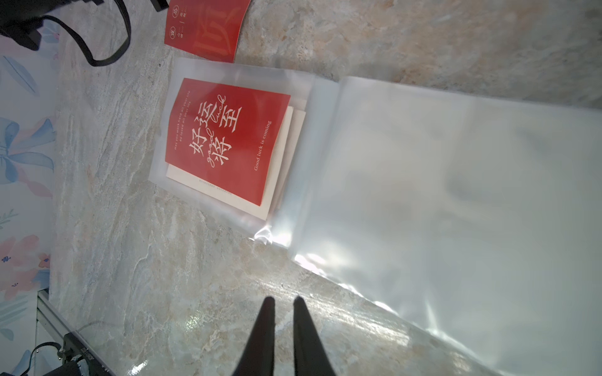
Is the open photo album at (456, 182) still farther away than 1 inch along the line the tool tip is pointing?
=> yes
sideways + vertical offset from gripper axis to the open photo album at (456, 182)
=> 4.3 inches to the right and 1.2 inches up
